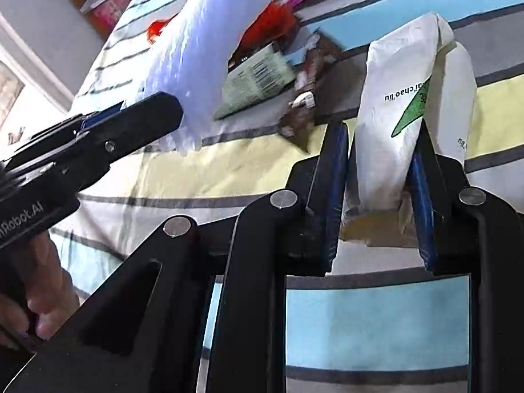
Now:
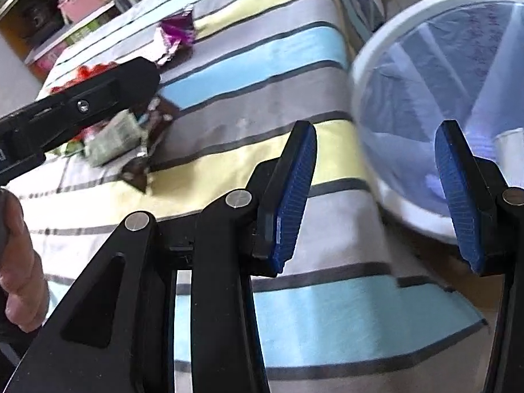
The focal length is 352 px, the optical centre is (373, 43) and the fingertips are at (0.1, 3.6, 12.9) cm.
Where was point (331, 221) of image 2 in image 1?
out of view
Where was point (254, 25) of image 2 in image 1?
out of view
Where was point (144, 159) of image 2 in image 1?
[309, 108]
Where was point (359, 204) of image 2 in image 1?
out of view
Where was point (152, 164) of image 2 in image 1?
[317, 115]
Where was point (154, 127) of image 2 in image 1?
[319, 69]
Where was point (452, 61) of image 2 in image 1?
out of view
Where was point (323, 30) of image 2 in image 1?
out of view
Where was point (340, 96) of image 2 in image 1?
out of view
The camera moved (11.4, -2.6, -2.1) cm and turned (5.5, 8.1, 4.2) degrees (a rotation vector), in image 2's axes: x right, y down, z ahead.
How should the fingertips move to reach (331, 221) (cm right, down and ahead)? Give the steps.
Same point in image 1: out of view, so can't triangulate
Estimated depth ≈ 16.8 cm
Right of the camera ≈ -2.2 cm
Down from the camera ≈ 9.4 cm
From the fingertips = (right, down, depth) - fingertips = (-2.2, 9.4, 16.8) - (0.1, 3.6, 12.9) = (-2.3, 5.8, 3.9) cm
Between the fingers? no
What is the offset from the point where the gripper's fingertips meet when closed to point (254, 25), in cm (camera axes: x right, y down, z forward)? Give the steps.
Same point in image 1: out of view, so can't triangulate
Estimated depth ≈ 33.2 cm
Right of the camera ≈ -11.6 cm
Down from the camera ≈ -1.8 cm
From the fingertips = (right, down, depth) - fingertips = (-11.6, -1.8, 33.2) - (0.1, 3.6, 12.9) = (-11.7, -5.4, 20.3) cm
Between the fingers? no
